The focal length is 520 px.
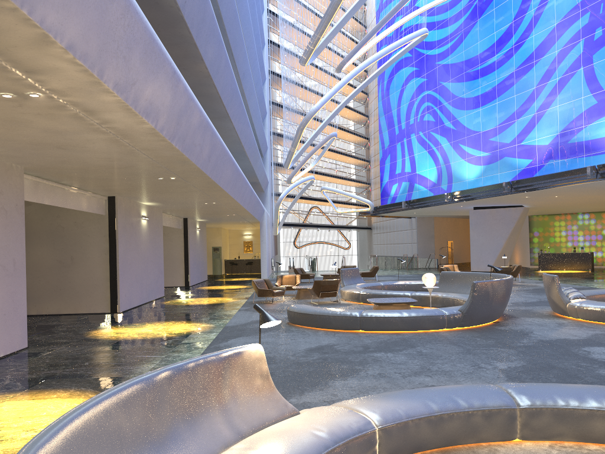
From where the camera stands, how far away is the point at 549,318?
39.2 ft

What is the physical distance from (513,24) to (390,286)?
665 inches

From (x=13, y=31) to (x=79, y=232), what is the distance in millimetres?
12271

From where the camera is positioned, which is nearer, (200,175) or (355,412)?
(355,412)

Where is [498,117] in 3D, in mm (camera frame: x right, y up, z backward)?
(10584, 6869, -28213)

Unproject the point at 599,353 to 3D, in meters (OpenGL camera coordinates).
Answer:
(4.63, -1.69, -8.17)

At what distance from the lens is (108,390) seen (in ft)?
9.58

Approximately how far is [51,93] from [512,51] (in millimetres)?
26819

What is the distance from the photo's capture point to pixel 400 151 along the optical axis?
1511 inches

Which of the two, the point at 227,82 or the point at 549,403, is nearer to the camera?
the point at 549,403

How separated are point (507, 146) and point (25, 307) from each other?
24.7 meters

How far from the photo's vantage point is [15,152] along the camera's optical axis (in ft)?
28.1

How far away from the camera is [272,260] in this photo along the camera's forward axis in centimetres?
3914

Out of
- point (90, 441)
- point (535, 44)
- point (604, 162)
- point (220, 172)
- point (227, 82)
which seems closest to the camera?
point (90, 441)

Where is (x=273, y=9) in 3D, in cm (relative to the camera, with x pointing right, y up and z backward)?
(-251, 2021, -4491)

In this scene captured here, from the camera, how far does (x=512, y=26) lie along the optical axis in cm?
2707

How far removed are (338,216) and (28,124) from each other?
47584 mm

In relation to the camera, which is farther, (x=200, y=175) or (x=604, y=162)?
(x=604, y=162)

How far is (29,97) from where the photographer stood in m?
5.65

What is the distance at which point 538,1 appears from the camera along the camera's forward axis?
25342 millimetres

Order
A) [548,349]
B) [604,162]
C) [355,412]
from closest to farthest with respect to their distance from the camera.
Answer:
[355,412] → [548,349] → [604,162]

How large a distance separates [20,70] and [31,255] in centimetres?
1197

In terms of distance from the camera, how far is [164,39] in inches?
484
